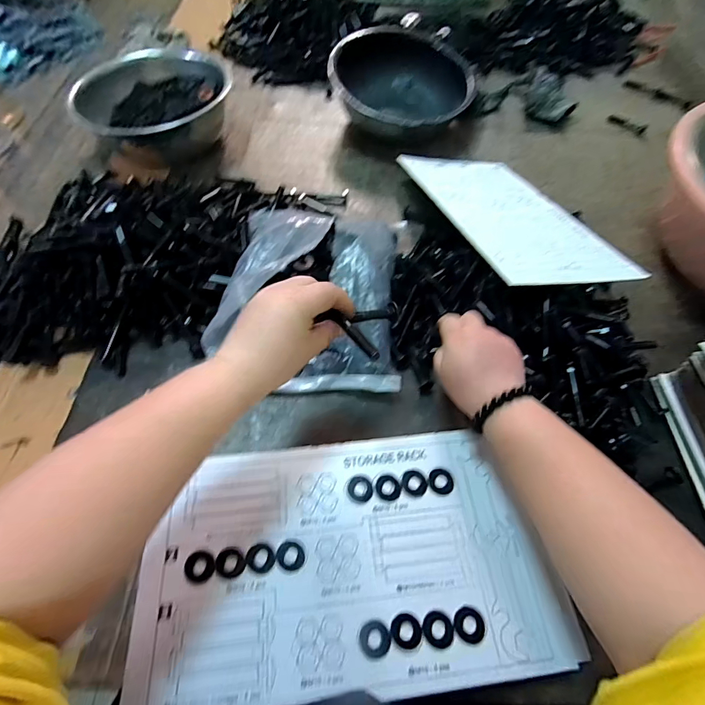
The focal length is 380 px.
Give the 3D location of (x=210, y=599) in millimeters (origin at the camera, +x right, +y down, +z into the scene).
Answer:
(-114, 197, 305)

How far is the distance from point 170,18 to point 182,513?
1.152m

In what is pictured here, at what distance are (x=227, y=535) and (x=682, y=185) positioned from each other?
0.621 meters

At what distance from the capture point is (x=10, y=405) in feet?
1.418

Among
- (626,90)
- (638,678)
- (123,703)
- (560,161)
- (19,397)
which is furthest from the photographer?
(626,90)

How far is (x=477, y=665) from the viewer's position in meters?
0.288

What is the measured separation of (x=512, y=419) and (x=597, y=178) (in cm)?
56.2

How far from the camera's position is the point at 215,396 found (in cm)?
24.6

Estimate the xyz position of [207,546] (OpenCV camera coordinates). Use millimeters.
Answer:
(-123, 165, 324)

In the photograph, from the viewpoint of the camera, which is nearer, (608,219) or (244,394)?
(244,394)

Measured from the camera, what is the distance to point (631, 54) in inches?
31.98

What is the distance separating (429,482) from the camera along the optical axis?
35.3 cm

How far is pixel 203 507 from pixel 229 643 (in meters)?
0.104

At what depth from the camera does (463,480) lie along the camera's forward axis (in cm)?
35.4

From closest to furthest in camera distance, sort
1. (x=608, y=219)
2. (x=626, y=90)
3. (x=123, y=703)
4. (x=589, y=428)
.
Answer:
(x=123, y=703)
(x=589, y=428)
(x=608, y=219)
(x=626, y=90)

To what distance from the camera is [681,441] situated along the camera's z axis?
40.7 centimetres

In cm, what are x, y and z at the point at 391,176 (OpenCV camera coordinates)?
(6.5, -29.3, 63.7)

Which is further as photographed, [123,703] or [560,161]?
[560,161]

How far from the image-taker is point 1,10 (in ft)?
2.819

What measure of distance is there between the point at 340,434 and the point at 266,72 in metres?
0.768

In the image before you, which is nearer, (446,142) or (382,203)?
(382,203)

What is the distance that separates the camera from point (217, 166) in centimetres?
63.3

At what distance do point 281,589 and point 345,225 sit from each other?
0.400 meters
